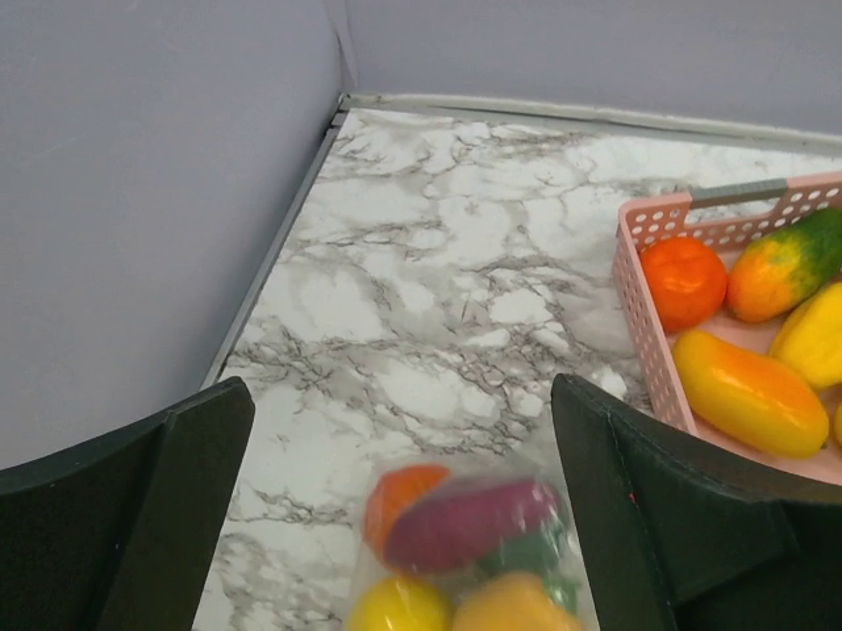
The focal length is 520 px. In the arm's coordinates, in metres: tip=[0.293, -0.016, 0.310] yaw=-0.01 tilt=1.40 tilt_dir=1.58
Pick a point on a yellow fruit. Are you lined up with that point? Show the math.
Yellow fruit: pixel (401, 604)
Going straight down, the gripper lands at: (457, 535)
Offset right in the picture ≈ -0.031 m
Offset up in the picture ≈ -0.050 m
Picture right, in the arm's axes = (cos(yaw), sin(yaw)) = (cos(-0.01), sin(-0.01)) = (1.000, -0.010)
Picture up, in the arm's axes = (-sin(yaw), cos(yaw)) = (0.010, 1.000)
Move = offset right × picture right + offset up × picture up = -0.031 × (1.000, -0.010) + (-0.050) × (0.010, 1.000) = (-0.032, -0.050) m
New position = tip + move = (0.293, -0.016) + (-0.032, -0.050) = (0.261, -0.066) m
Length of the move = √((-0.032)² + (-0.050)²) = 0.059 m
Lined up (within 0.02 m)? 0.059 ≥ 0.02, so no
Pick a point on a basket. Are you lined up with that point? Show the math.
Basket: pixel (650, 220)
Going straight down, the gripper lands at: (457, 535)
Offset right in the picture ≈ 0.182 m
Offset up in the picture ≈ 0.243 m
Picture right, in the arm's axes = (cos(yaw), sin(yaw)) = (cos(-0.01), sin(-0.01)) = (1.000, -0.010)
Picture up, in the arm's axes = (-sin(yaw), cos(yaw)) = (0.010, 1.000)
Move = offset right × picture right + offset up × picture up = 0.182 × (1.000, -0.010) + 0.243 × (0.010, 1.000) = (0.184, 0.241) m
New position = tip + move = (0.293, -0.016) + (0.184, 0.241) = (0.477, 0.225) m
Length of the move = √(0.184² + 0.241²) = 0.303 m
Lined up (within 0.02 m)? 0.303 ≥ 0.02, so no
